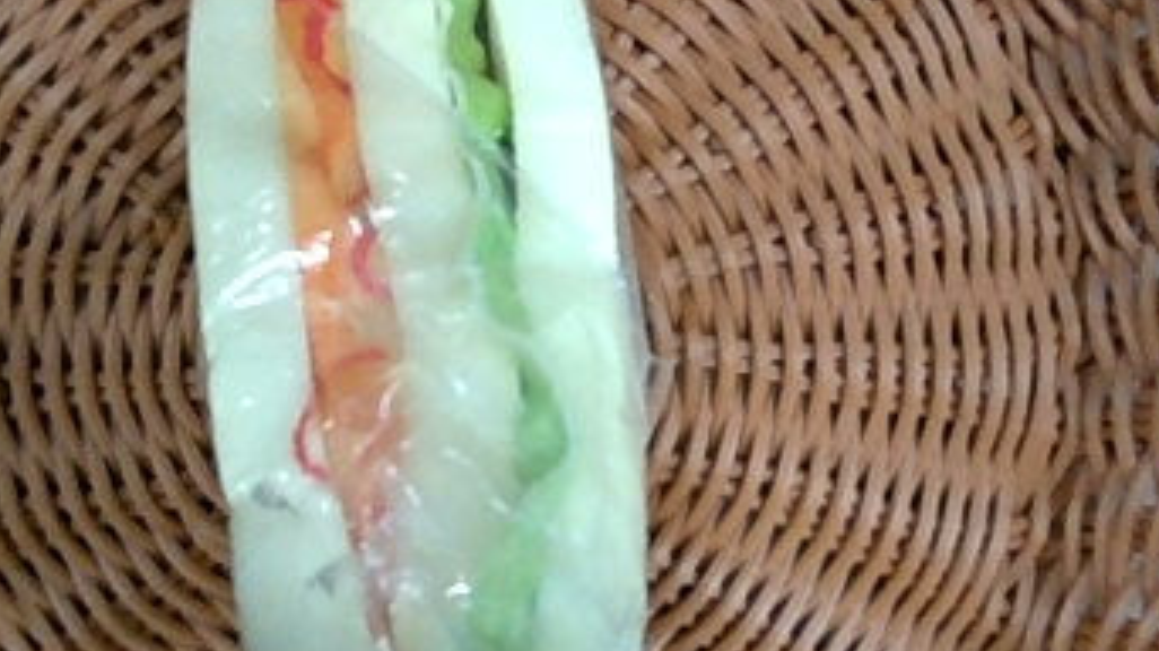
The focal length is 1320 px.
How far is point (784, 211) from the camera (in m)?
0.20
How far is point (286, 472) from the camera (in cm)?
13.8
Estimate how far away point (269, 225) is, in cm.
15.1
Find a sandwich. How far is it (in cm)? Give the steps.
Position in the image: (425, 425)
Endpoints: (229, 506), (645, 450)
Span in pixels = √((645 - 229)² + (506 - 450)²) = 420 px
Actual span ≈ 4.6 cm
Depth = focal length · actual span / span in pixels = 1320 · 4.6 / 420 = 14.5 cm
